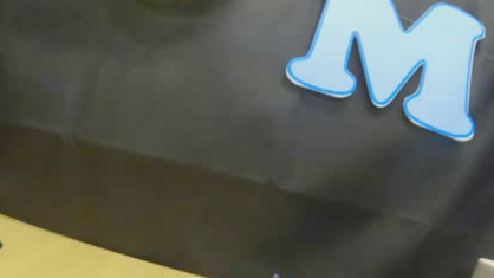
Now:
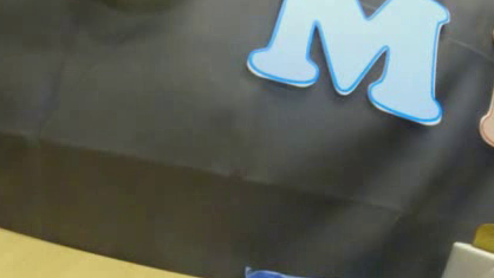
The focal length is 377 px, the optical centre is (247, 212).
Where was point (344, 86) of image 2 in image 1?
[380, 99]
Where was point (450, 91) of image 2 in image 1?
[484, 108]
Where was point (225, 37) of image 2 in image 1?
[264, 44]
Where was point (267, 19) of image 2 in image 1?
[307, 28]
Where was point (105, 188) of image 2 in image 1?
[139, 190]
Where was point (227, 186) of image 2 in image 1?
[261, 193]
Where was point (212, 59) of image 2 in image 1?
[250, 66]
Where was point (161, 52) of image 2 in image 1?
[200, 57]
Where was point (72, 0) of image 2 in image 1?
out of view
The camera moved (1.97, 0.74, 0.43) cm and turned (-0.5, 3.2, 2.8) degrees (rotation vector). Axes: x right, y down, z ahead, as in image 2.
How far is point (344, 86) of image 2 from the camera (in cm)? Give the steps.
Same point in image 1: (380, 99)
Lens distortion: too large to triangulate
Estimated depth ≈ 64.3 cm
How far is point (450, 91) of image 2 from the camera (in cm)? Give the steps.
Same point in image 1: (484, 108)
Lens distortion: too large to triangulate
Estimated depth ≈ 68.3 cm
